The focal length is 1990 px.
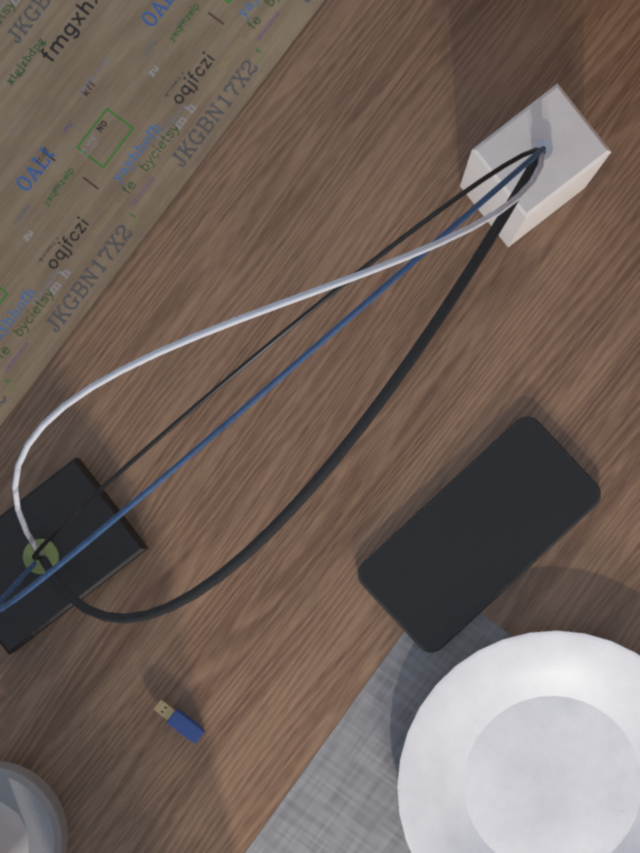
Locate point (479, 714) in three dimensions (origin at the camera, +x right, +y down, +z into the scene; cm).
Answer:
(10.5, 18.9, 130.4)

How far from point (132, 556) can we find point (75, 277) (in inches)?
30.15

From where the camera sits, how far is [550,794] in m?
1.30

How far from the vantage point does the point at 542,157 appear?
3.779 ft

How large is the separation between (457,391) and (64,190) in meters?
0.81

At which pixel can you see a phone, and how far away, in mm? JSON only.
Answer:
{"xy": [479, 534], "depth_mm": 1307}

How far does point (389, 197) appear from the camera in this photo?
1324 mm

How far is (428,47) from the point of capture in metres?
1.33

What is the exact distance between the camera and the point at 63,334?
2010mm

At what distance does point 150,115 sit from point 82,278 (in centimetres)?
17.9

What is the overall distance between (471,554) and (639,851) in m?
0.22

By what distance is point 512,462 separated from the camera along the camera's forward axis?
1.31m

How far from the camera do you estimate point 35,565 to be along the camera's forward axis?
4.226ft

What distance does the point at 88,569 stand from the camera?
1.29 metres

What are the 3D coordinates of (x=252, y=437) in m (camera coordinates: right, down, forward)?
(-0.045, 0.007, 1.321)
